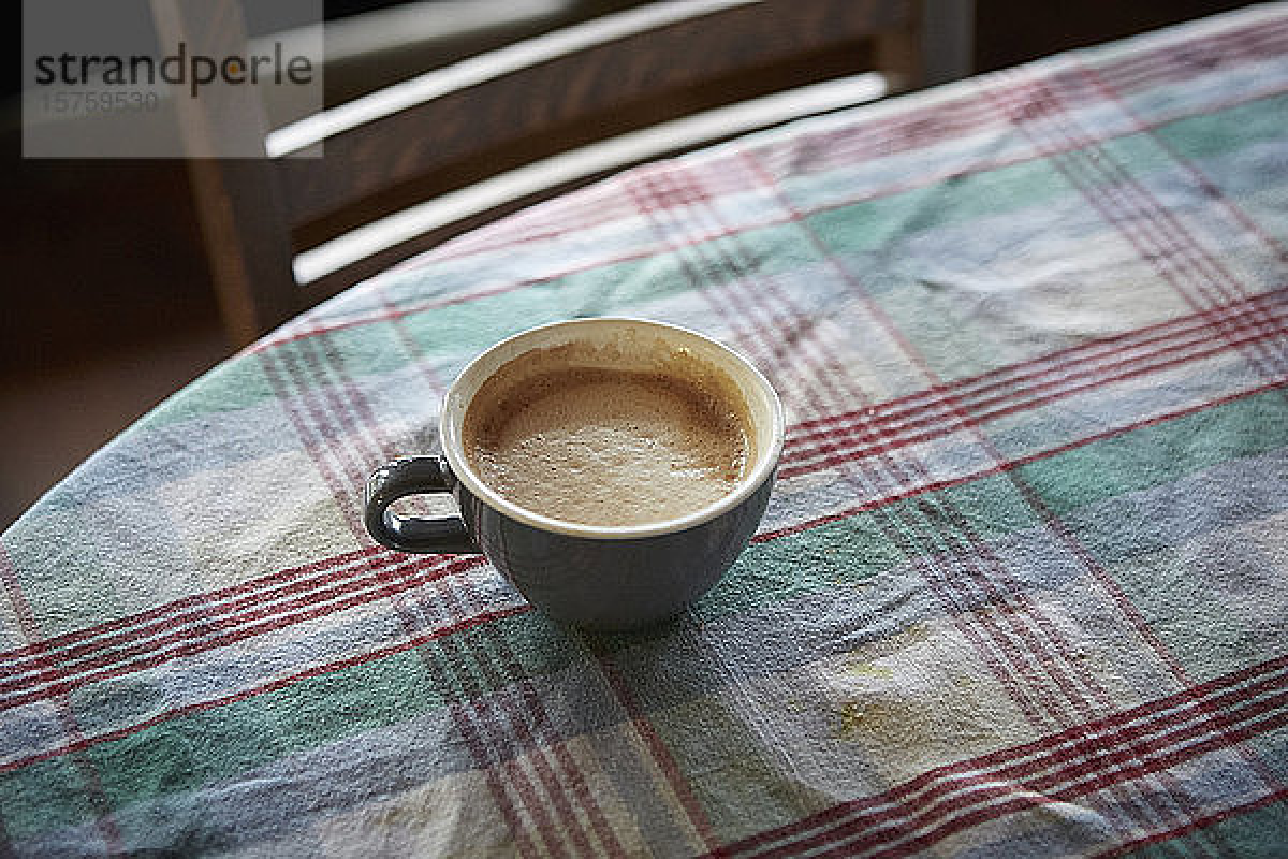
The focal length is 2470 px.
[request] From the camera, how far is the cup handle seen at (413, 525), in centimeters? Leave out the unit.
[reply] 69.3
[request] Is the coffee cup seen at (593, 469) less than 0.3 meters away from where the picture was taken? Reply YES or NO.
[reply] NO
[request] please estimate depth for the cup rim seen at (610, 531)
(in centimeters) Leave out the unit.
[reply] 65.2
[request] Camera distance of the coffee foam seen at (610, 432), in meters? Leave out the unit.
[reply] 0.709
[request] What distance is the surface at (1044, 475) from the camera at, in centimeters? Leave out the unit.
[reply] 75.0
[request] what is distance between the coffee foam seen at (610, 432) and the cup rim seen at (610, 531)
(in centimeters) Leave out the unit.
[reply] 6.3
